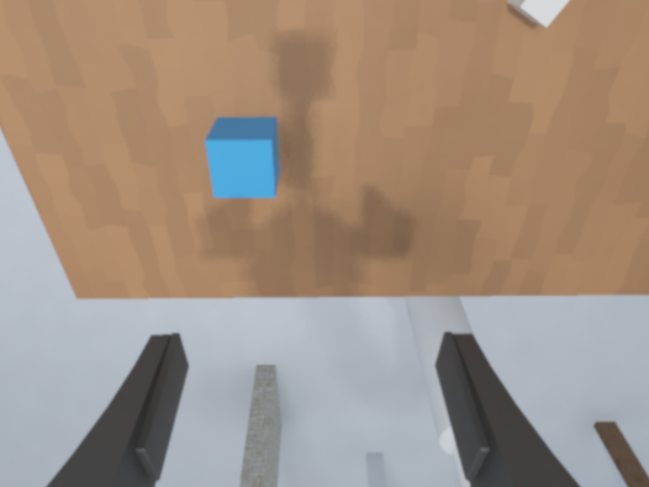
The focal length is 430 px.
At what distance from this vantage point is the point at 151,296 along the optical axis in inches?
16.99

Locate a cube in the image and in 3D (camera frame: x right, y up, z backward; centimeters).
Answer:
[243, 157], at (-5.6, 6.0, -29.2)

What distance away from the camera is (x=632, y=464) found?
1.97 meters

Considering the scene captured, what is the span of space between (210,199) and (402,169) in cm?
16.4

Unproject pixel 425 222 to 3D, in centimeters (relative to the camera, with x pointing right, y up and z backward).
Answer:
(8.9, 1.9, -38.2)

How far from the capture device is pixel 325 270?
41.4cm

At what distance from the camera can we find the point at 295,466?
2375 millimetres

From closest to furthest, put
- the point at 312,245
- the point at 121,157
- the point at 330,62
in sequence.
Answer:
the point at 330,62 < the point at 121,157 < the point at 312,245

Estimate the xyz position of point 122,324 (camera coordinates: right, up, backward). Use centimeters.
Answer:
(-80.5, -32.4, -170.6)

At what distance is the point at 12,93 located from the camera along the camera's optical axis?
1.007ft

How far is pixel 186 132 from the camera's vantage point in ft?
1.08

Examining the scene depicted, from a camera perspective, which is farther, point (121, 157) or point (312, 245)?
point (312, 245)

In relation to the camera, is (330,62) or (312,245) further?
(312,245)

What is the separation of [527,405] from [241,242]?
2.08m

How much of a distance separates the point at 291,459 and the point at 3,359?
1.46m

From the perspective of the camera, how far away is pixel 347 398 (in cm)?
201.2

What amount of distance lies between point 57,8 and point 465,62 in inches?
11.05

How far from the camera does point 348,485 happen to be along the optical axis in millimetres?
2500
